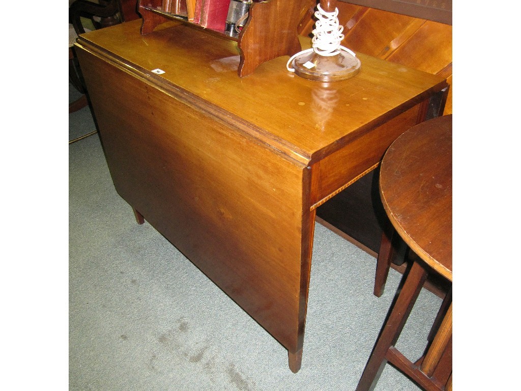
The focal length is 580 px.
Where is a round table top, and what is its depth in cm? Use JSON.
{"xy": [422, 191], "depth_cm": 135.6}
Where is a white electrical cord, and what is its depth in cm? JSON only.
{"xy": [324, 36], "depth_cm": 163.7}
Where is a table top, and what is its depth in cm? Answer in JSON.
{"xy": [266, 87], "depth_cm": 164.0}
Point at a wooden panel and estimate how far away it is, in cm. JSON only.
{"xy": [209, 193], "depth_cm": 171.3}
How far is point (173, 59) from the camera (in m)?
1.826
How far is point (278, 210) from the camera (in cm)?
149.1
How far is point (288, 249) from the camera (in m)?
1.531
